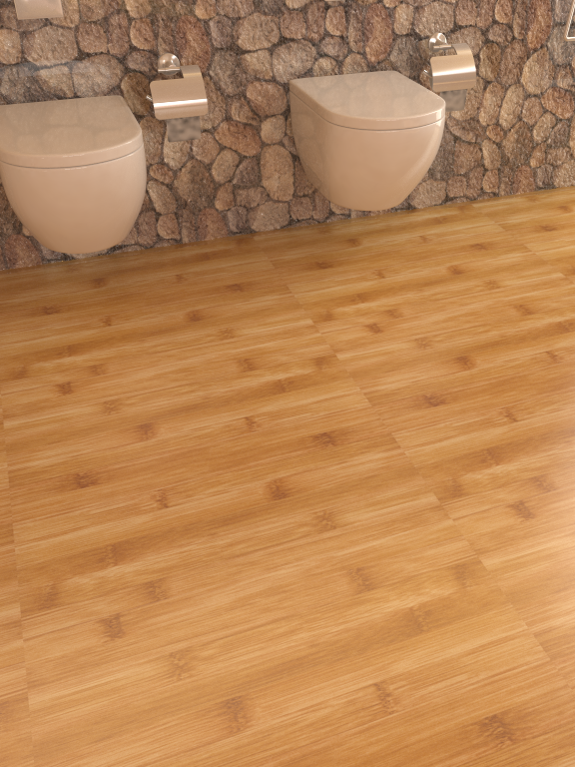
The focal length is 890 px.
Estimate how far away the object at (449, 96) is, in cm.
290.4
